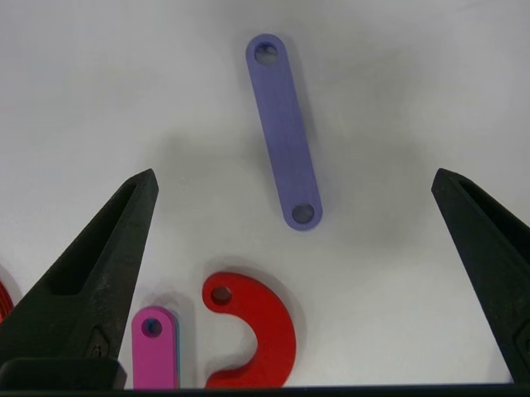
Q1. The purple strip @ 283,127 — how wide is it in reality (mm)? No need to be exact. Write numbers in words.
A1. Eighteen millimetres

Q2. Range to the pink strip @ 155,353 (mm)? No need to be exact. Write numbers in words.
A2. One hundred sixty-three millimetres

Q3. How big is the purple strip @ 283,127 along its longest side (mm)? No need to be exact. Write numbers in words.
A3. Eighty-eight millimetres

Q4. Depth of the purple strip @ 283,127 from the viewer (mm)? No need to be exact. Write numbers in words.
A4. One hundred fifty-six millimetres

